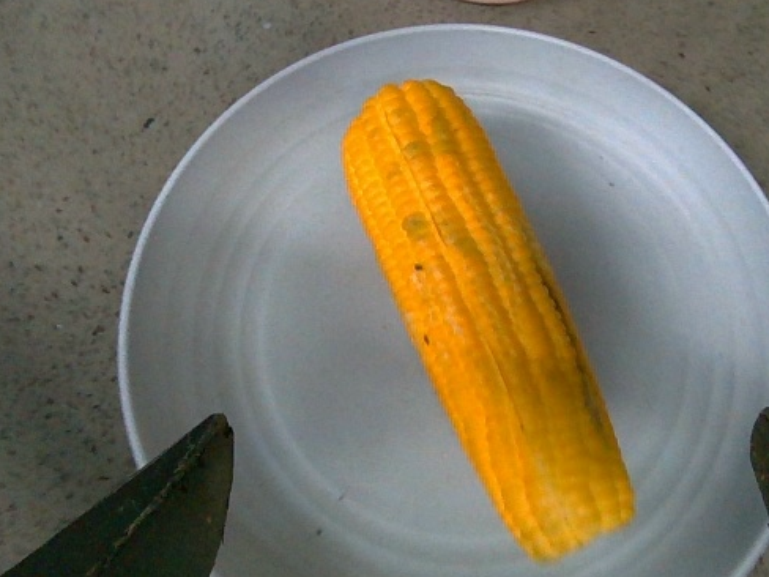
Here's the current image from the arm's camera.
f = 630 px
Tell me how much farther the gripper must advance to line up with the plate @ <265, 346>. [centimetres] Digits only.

10.1

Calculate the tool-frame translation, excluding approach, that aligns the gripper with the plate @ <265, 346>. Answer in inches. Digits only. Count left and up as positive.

+2.7, -2.2

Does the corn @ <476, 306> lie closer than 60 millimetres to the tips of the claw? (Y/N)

N

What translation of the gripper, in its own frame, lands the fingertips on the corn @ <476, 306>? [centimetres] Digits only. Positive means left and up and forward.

-0.3, -2.4, +7.6

